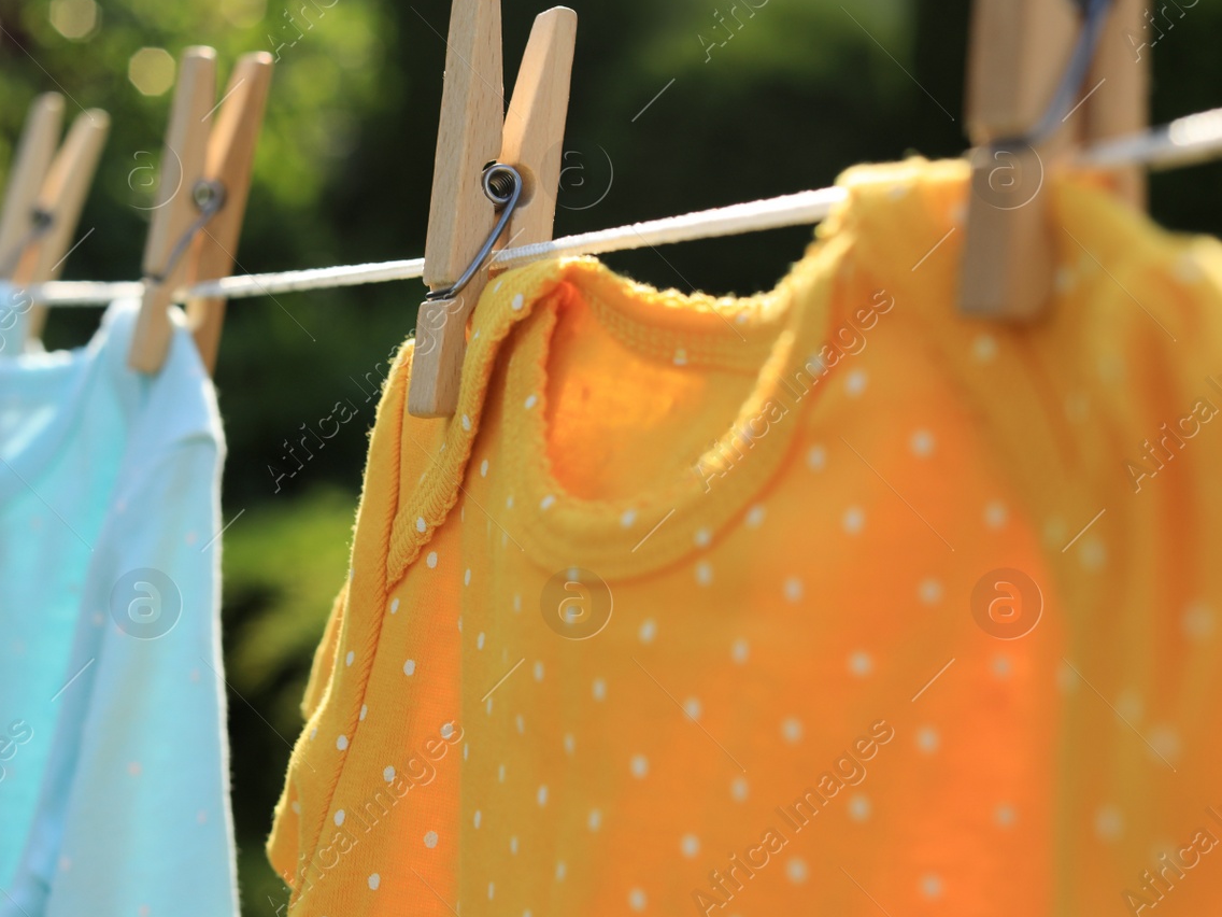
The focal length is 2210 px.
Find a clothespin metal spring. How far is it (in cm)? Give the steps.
Position in the image: (507, 205)
Opposite edges: (446, 300), (515, 167)
Span in pixels = sqrt((515 - 446)^2 + (300 - 167)^2) = 150 px
Physical span: about 2.5 cm
Distance = focal length * physical span / span in pixels = 2210 * 2.5 / 150 = 36.8 cm
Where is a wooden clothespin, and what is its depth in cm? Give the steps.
Position in the image: (487, 177)
Opposite edges: (429, 414), (542, 12)
Span in pixels = sqrt((542 - 429)^2 + (414 - 12)^2) = 418 px
Physical span: about 7.0 cm
Distance = focal length * physical span / span in pixels = 2210 * 7.0 / 418 = 37.0 cm
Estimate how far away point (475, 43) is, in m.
0.369
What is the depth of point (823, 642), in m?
0.297
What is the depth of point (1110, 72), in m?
0.271
